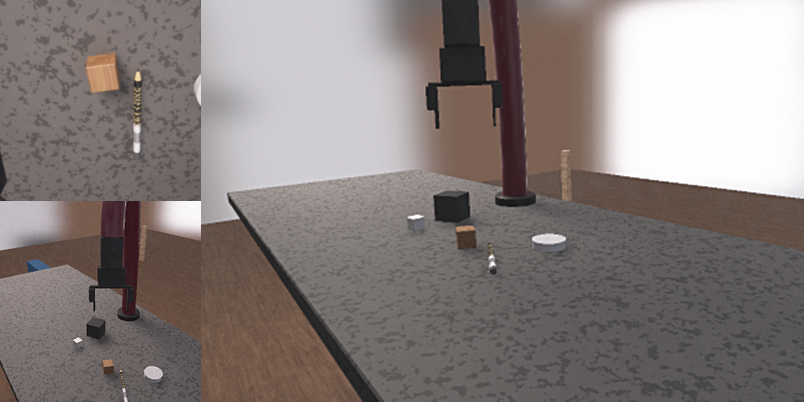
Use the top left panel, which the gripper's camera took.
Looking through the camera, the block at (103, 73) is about 25.1 cm away.
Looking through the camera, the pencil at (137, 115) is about 30.0 cm away.
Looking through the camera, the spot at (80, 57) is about 27.4 cm away.
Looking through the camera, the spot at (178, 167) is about 35.2 cm away.
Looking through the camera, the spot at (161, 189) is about 37.7 cm away.
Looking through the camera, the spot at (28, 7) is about 25.0 cm away.
